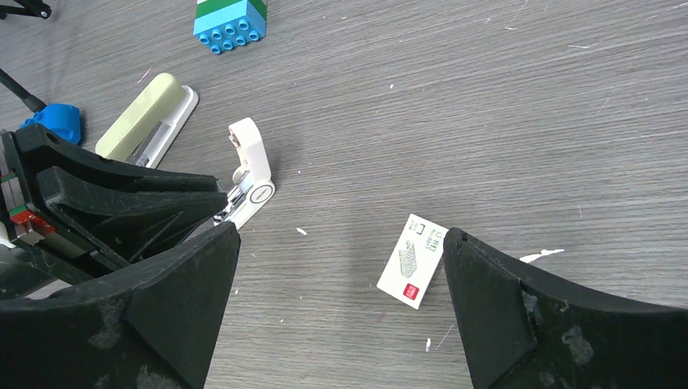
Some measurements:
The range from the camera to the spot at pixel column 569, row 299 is 7.2 cm.
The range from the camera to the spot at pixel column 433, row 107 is 26.5 cm.
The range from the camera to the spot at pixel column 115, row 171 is 22.1 cm.
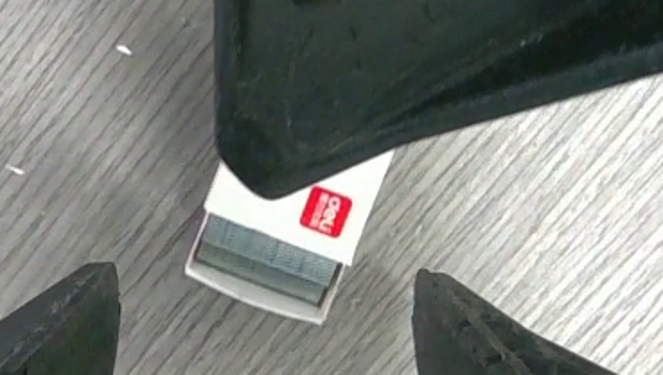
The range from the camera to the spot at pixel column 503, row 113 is 8.8 cm.
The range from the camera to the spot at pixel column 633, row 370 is 17.3 cm.
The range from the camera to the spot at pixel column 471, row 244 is 16.8 cm.
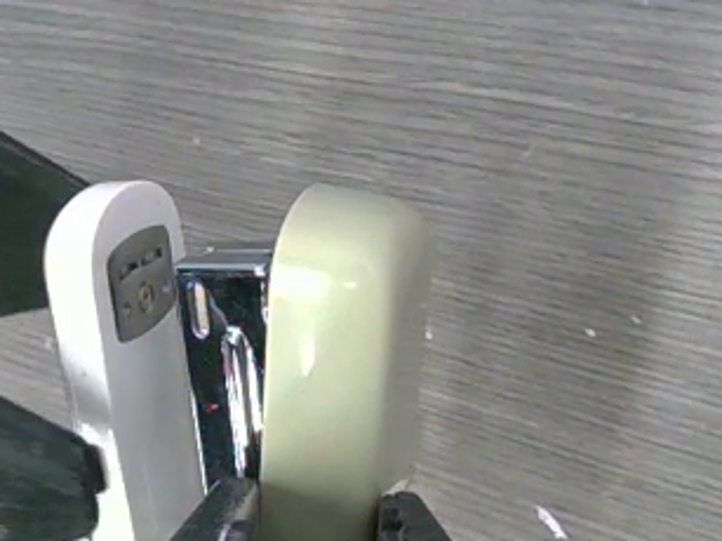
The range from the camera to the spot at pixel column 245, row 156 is 31.5 cm.
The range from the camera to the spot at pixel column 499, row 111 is 28.2 cm.
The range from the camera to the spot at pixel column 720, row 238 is 25.4 cm.
